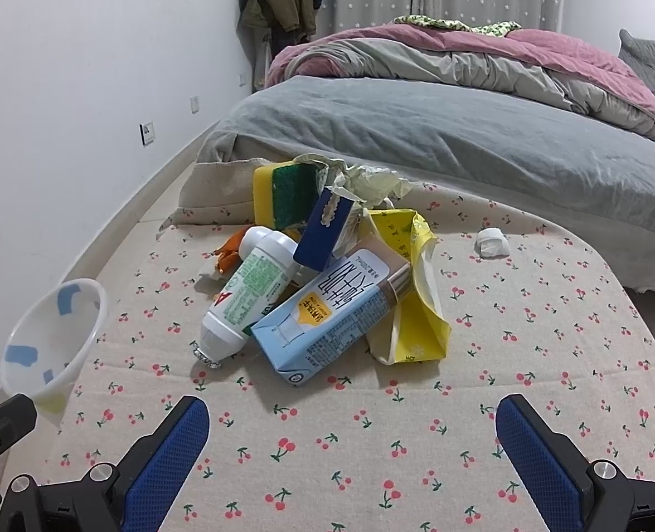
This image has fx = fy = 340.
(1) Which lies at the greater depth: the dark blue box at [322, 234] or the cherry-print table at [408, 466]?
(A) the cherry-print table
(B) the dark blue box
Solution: B
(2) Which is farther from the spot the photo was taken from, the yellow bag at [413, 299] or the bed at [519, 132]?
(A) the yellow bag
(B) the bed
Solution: B
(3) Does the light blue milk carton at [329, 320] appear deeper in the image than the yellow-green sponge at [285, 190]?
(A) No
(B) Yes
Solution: A
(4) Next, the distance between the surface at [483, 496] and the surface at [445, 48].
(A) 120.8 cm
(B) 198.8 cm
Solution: A
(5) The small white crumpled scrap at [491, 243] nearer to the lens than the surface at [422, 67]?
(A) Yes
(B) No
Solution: A
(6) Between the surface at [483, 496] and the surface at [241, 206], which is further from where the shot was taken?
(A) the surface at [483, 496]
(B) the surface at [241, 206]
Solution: B
